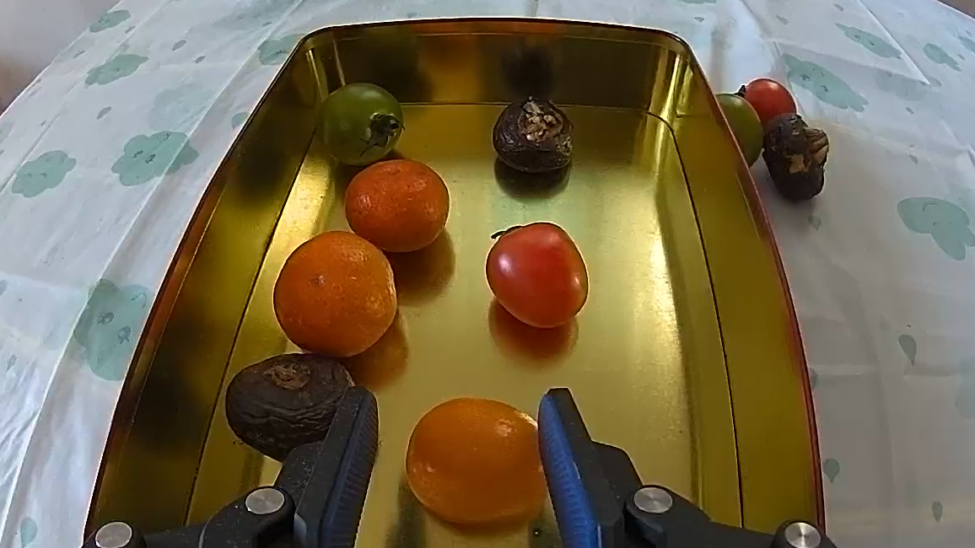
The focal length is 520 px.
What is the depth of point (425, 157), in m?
0.229
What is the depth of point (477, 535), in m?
0.137
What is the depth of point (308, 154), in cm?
23.0
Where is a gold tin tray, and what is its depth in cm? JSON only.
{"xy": [681, 364], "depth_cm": 16.4}
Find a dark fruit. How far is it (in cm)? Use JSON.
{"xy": [283, 398], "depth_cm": 13.4}
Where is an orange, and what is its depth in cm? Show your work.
Location: (335, 303)
Edge pixels: (309, 351), (365, 239)
Size in pixels = sqrt((365 - 309)^2 + (351 - 239)^2) = 125 px
Physical size: about 3.9 cm
Depth = focal length * physical size / size in pixels = 520 * 3.9 / 125 = 16.2 cm
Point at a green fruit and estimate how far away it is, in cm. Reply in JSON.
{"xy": [358, 120], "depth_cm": 20.5}
